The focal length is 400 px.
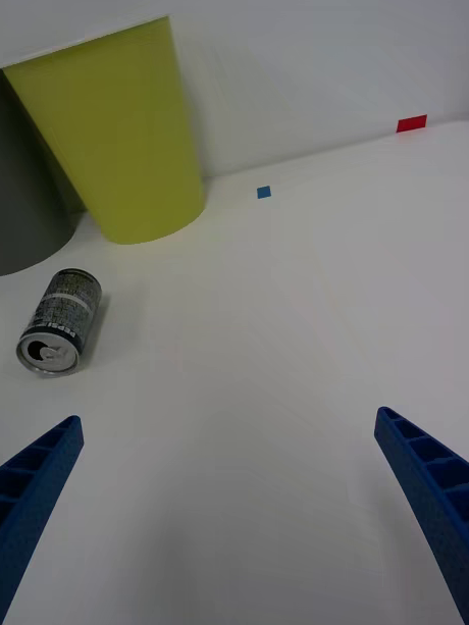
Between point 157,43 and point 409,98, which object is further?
point 409,98

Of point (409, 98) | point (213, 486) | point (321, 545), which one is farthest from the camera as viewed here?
point (409, 98)

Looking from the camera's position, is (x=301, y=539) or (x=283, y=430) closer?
(x=301, y=539)

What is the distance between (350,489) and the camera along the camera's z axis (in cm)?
22.7

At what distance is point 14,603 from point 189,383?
168mm

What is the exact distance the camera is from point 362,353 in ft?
0.990

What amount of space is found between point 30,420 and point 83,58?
1.109 ft

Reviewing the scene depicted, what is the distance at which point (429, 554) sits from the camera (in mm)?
195

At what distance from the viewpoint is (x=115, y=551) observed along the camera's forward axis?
0.228m

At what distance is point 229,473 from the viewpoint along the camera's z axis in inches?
9.87

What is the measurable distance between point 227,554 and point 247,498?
0.032 meters

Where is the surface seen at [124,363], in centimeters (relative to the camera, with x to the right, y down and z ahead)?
(-9.7, 4.5, 35.3)

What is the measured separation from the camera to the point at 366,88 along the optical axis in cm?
58.7

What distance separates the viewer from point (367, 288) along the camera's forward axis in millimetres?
359

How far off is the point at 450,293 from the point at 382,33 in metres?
0.427

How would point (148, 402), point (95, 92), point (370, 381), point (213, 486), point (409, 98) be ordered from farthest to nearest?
point (409, 98) → point (95, 92) → point (148, 402) → point (370, 381) → point (213, 486)

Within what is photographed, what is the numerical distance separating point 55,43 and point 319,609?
676 mm

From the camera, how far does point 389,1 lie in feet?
1.717

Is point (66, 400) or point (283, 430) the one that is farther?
point (66, 400)

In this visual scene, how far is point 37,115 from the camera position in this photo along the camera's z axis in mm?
434

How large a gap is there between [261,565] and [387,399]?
5.08 inches

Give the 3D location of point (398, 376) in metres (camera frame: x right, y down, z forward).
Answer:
(0.113, 0.044, 0.279)

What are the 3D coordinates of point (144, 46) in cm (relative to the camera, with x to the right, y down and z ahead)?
(-9.2, -27.0, 39.9)
